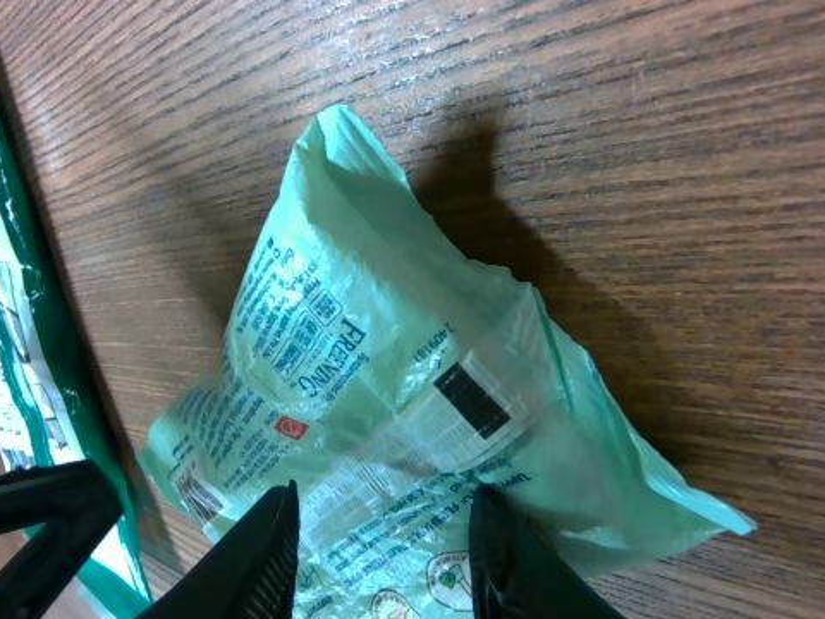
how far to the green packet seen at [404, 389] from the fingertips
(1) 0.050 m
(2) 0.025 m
(2) 0.025 m
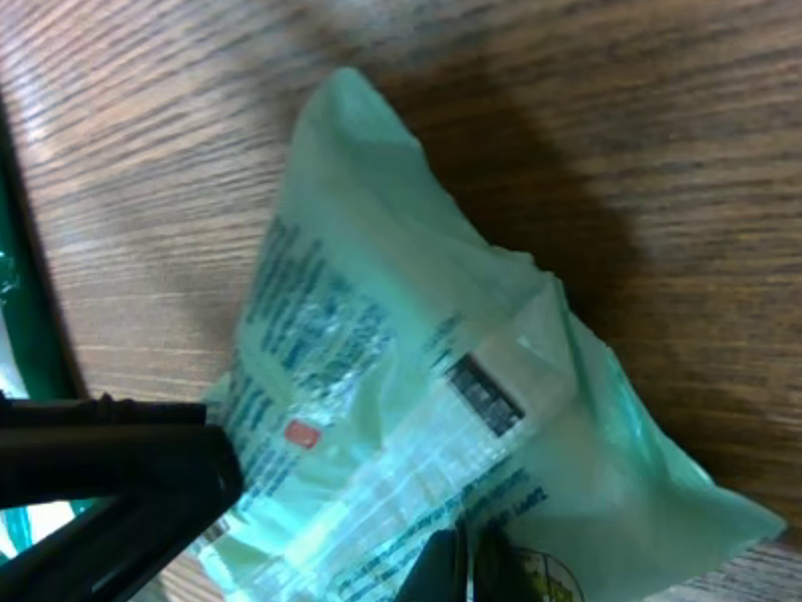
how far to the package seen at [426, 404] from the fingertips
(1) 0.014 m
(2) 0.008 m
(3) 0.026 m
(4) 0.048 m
(3) 0.026 m
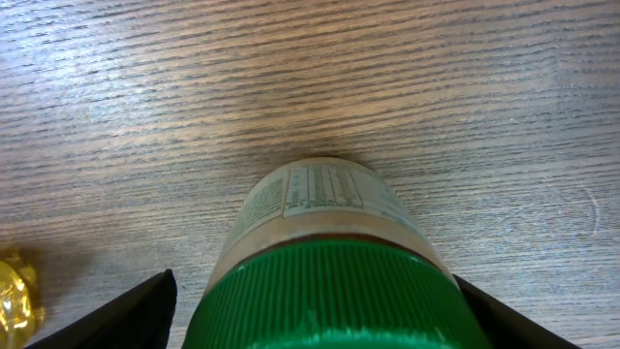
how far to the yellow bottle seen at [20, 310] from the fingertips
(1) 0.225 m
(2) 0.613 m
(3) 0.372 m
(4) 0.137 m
(4) 0.137 m
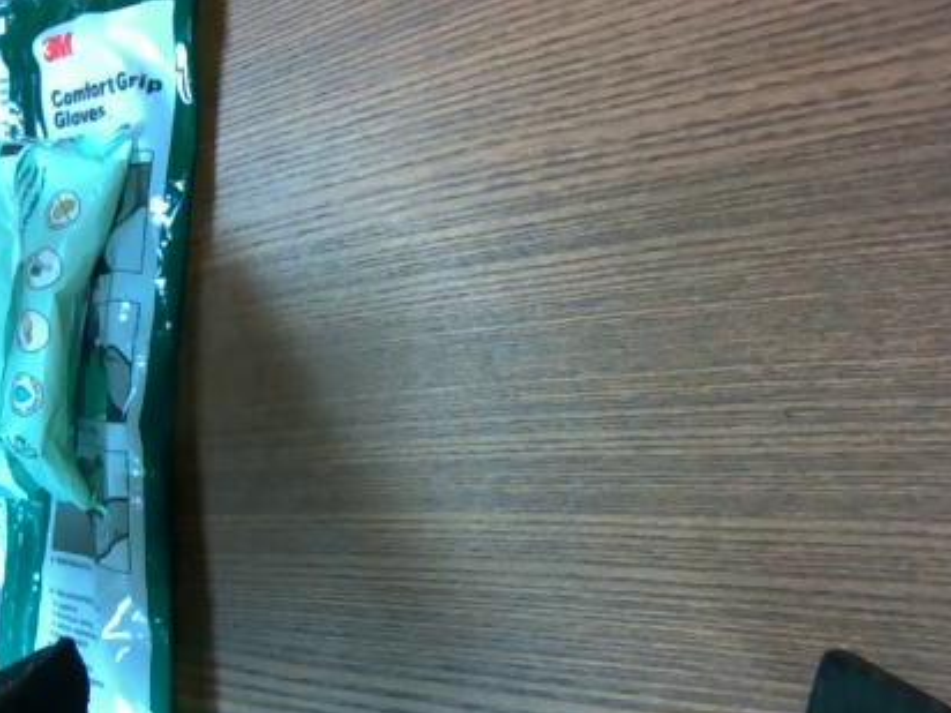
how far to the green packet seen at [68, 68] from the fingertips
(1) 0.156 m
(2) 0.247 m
(2) 0.247 m
